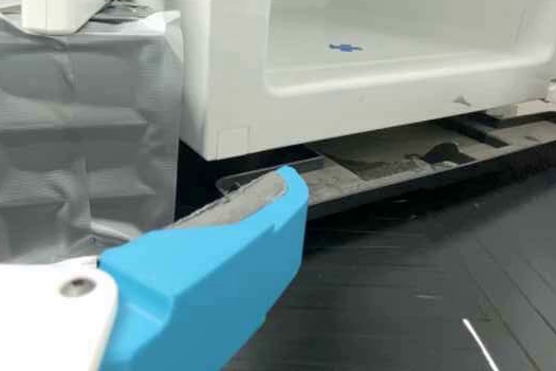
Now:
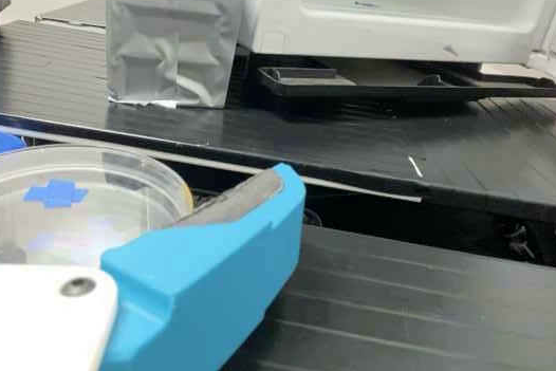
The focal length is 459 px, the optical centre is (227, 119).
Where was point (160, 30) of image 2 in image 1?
[52, 160]
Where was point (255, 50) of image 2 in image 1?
[208, 156]
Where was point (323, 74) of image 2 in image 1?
[309, 165]
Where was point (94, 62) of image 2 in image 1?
out of view
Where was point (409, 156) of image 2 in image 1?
[465, 316]
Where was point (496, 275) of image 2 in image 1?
out of view
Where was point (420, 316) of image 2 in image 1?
out of view
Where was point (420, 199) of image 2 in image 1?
out of view
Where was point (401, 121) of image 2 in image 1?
[424, 223]
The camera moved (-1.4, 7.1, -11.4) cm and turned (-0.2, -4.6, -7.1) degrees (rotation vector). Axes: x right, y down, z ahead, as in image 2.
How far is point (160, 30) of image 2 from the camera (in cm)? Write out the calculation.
Same point in image 1: (52, 160)
Lens distortion: small
With the camera's turn undone = (52, 160) rotated by (0.2, 4.6, 7.1) degrees = (90, 138)
Parallax in y = 138 - 30 = 108 px
Pixels from centre = 138 - 119 = 19 px
Depth = (focal length * move down - pixels from centre * move ahead) / parallax = (459 * 7.1 - 19 * (-11.4)) / 108 = (3258.9 - (-216.6)) / 108 = 3475.5 / 108 = 32.2 cm
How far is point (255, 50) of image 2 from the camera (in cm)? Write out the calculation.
Same point in image 1: (208, 156)
Lens distortion: small
With the camera's turn undone = (208, 156) rotated by (0.2, 4.6, 7.1) degrees = (240, 154)
Parallax in y = 154 - 50 = 104 px
Pixels from centre = 154 - 119 = 35 px
Depth = (focal length * move down - pixels from centre * move ahead) / parallax = (459 * 7.1 - 35 * (-11.4)) / 104 = (3258.9 - (-399)) / 104 = 3657.9 / 104 = 35.2 cm
